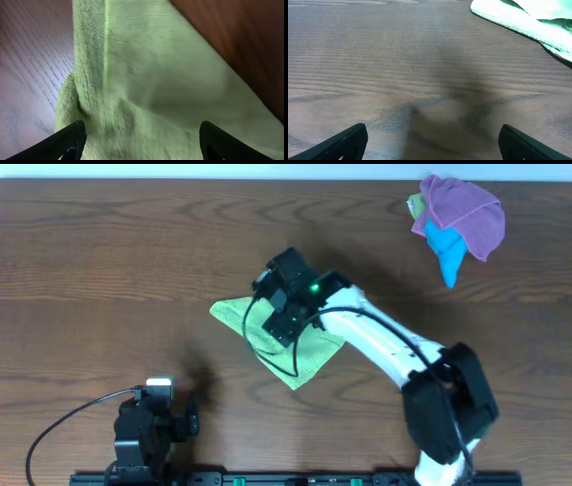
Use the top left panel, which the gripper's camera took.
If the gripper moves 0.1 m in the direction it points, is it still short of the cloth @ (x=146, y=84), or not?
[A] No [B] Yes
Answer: [A] No
